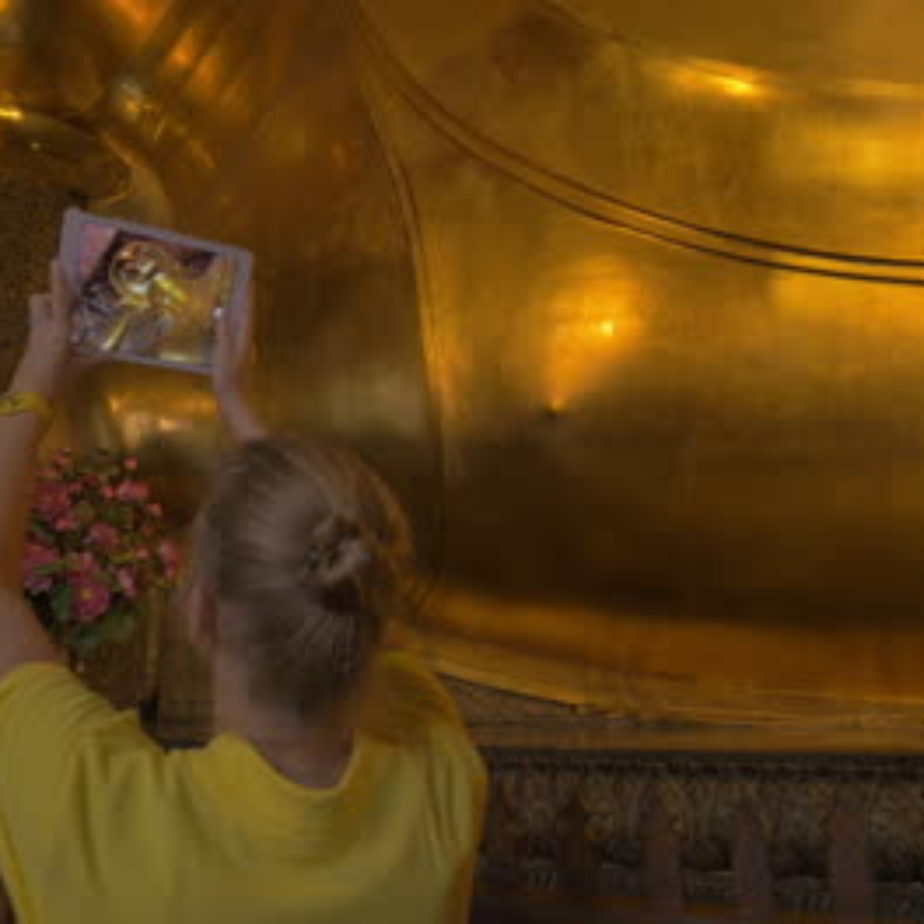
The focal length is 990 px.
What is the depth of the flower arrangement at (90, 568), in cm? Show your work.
Opposite edges: (84, 453), (84, 657)
Physical size ≈ 36.3 cm
Size in the image = 657 - 453 = 204 px
Depth = focal length · physical size / size in the image = 990 · 36.3 / 204 = 176.2 cm
